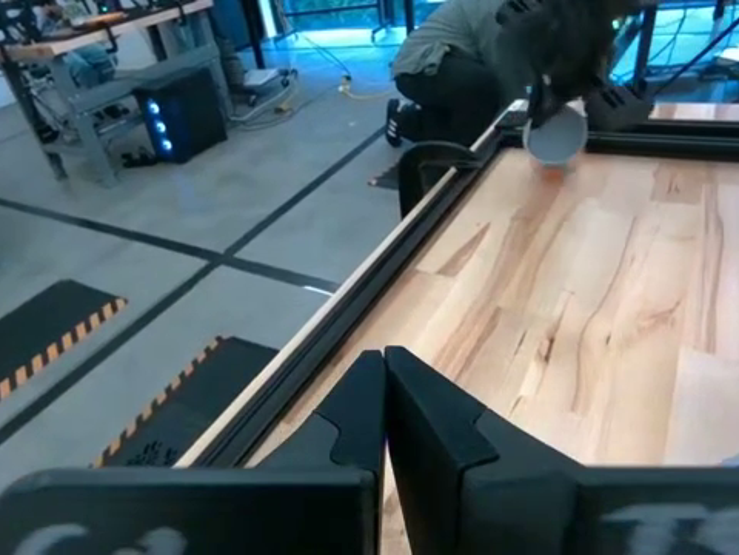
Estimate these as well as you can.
Prompt: Depth to the spot at pixel (662, 190), please.
Response: ~0.55m

Prompt: Depth to the spot at pixel (214, 306), please.
Response: ~1.93m

Prompt: Depth to the spot at pixel (260, 139), please.
Response: ~3.47m

Prompt: Depth to the spot at pixel (127, 222), please.
Response: ~2.67m

Prompt: Depth to the spot at pixel (665, 48), please.
Response: ~2.85m

Prompt: Depth to the spot at pixel (513, 57), please.
Response: ~0.46m

